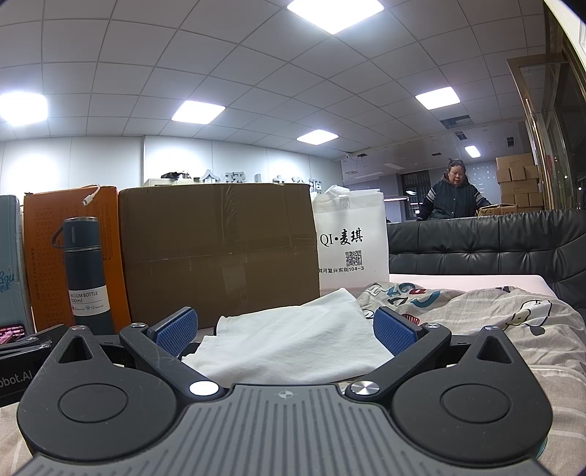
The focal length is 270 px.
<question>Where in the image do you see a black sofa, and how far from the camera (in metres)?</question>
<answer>[487, 242], 1.19 m</answer>
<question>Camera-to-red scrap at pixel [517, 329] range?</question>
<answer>I can't see the red scrap here.</answer>
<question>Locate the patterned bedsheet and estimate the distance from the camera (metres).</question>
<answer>[494, 315], 0.26 m</answer>
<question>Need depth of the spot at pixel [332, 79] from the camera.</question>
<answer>~2.77 m</answer>
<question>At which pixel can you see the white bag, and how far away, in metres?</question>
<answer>[352, 242], 0.70 m</answer>
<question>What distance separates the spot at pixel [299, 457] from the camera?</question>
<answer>~0.04 m</answer>
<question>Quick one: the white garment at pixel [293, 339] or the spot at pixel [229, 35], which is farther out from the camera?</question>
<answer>the spot at pixel [229, 35]</answer>
